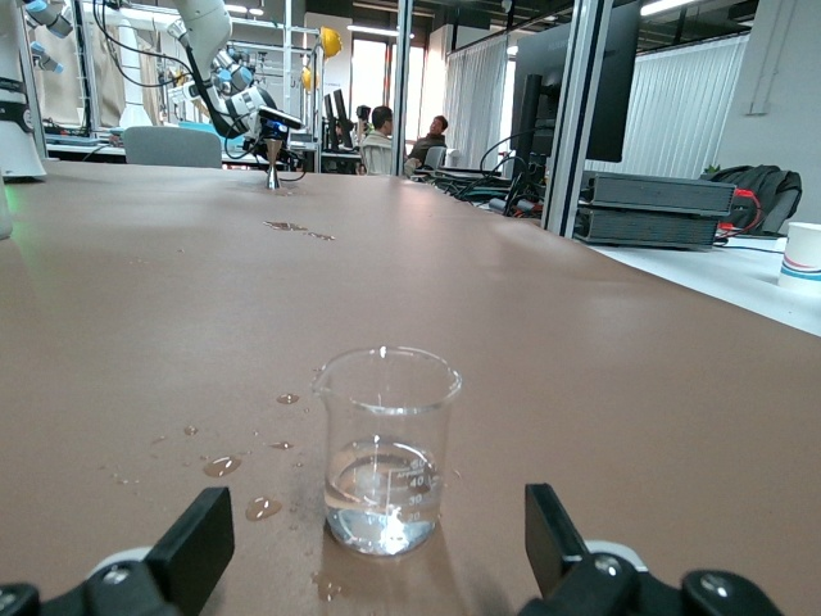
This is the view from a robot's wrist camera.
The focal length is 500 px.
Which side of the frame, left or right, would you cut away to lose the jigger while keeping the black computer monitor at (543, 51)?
left
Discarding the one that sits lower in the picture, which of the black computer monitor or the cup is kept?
the black computer monitor
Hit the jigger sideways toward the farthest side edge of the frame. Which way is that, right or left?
right
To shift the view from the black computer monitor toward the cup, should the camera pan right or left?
left
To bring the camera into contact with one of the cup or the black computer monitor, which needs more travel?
the black computer monitor
